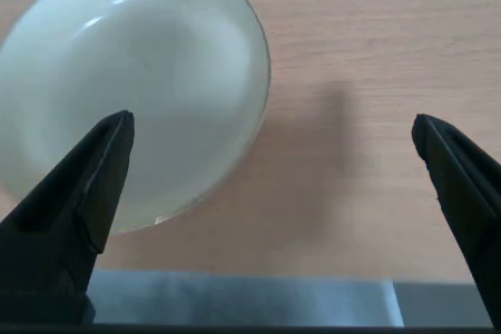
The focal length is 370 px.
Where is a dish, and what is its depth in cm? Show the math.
Position in the image: (127, 89)
Opposite edges: (2, 44), (255, 135)
Size in pixels = √((255 − 2)² + (135 − 44)²) = 269 px
Actual size ≈ 12.8 cm
Depth = focal length × actual size / size in pixels = 370 × 12.8 / 269 = 17.6 cm
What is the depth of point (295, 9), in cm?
19.8
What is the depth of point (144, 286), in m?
0.153
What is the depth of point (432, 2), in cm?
19.3
